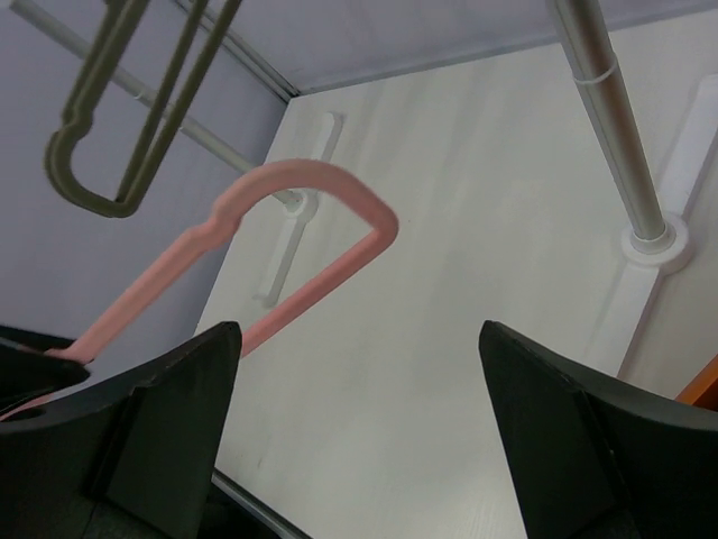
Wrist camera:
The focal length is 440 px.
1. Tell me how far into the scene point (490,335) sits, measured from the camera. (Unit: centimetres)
14.0
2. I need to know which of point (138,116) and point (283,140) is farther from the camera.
point (283,140)
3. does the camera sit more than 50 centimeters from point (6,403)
No
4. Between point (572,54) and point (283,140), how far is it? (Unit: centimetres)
73.1
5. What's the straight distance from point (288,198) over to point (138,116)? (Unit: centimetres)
29.5
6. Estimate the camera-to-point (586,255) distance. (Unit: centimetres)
46.7
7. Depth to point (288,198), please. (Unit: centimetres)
73.4
